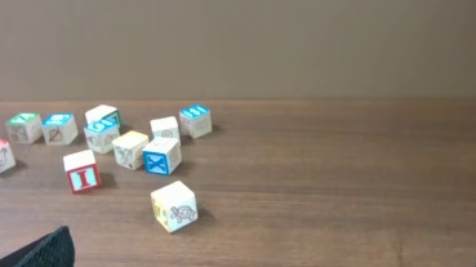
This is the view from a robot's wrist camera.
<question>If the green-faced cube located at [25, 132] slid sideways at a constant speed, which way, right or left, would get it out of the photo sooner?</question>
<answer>Left.</answer>
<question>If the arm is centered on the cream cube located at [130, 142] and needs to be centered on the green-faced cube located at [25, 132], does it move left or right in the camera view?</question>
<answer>Left.</answer>
